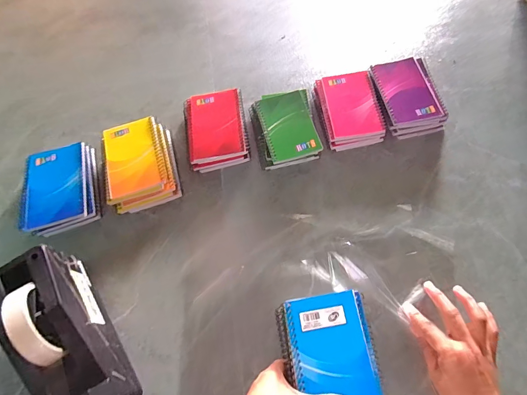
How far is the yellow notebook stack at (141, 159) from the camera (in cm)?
54.4
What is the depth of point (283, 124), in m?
0.55
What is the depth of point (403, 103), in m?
0.57
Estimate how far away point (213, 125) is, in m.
0.56
